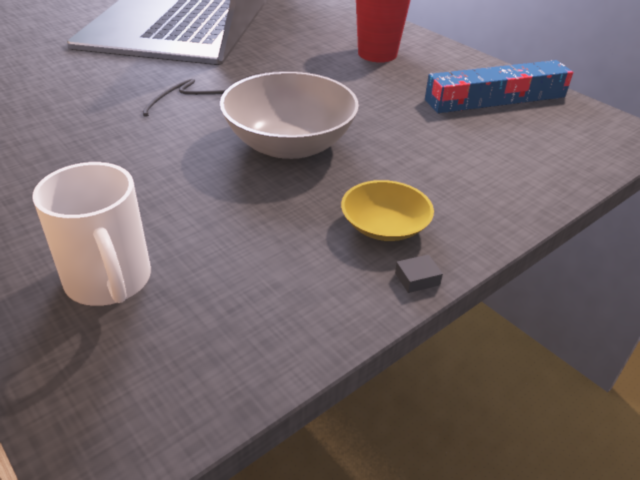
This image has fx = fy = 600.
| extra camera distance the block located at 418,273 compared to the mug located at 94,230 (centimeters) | 7.0 |
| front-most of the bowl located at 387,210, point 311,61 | bowl located at 387,210 |
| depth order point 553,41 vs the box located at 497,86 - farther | point 553,41 |
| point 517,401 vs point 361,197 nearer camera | point 361,197 |
